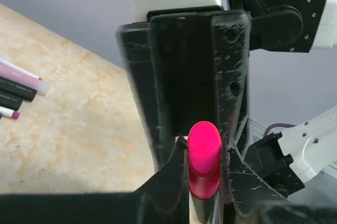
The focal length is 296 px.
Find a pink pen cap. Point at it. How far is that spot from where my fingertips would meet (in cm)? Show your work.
Where the fingertips would meet: pixel (208, 143), depth ≈ 14.9 cm
Pink pen cap: pixel (203, 156), depth ≈ 12.6 cm
Forward = object depth − fingertip depth = 12.6 − 14.9 = -2.3 cm
Right of the fingertips ≈ -0.2 cm
Down from the fingertips ≈ 0.3 cm
Distance = √(forward² + right² + down²) = √((-2.3)² + (-0.2)² + 0.3²) = 2.3 cm
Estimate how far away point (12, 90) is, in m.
0.428
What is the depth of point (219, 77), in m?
0.182
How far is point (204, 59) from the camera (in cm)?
18.1
